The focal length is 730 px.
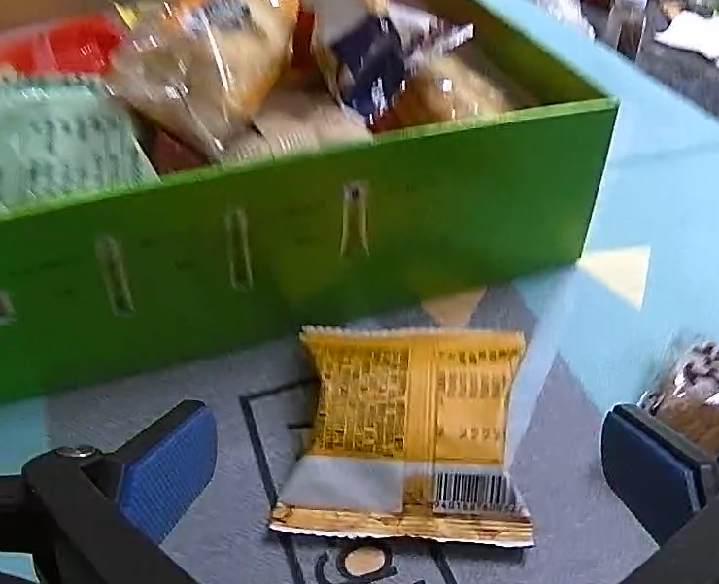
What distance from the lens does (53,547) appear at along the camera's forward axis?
8.7 centimetres

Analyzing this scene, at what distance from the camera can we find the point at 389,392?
20.4 cm

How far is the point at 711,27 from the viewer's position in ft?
2.959

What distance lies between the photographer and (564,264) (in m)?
0.273

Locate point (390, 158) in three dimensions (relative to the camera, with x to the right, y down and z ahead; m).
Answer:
(0.009, -0.038, 0.208)

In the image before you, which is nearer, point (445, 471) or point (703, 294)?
point (445, 471)

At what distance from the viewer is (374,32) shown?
245mm

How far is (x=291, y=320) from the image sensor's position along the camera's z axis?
0.779ft

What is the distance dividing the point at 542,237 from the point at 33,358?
0.177 metres

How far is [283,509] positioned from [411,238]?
0.309ft

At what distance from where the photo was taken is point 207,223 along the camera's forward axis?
200mm

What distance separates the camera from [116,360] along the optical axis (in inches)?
8.68

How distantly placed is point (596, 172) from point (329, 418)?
126 millimetres

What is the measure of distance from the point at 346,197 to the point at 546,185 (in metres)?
0.073

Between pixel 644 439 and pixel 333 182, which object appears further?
pixel 333 182

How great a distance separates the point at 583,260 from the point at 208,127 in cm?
15.3

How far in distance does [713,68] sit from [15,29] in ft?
2.738

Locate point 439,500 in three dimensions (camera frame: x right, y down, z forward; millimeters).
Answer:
(21, 57, 191)

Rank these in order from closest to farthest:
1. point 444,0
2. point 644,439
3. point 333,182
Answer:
point 644,439
point 333,182
point 444,0

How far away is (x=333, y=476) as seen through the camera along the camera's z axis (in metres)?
0.193

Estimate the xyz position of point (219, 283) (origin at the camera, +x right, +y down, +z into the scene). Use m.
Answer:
(-0.042, -0.002, 0.215)

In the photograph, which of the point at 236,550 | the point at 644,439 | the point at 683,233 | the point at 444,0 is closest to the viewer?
the point at 644,439

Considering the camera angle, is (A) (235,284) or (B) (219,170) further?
(A) (235,284)
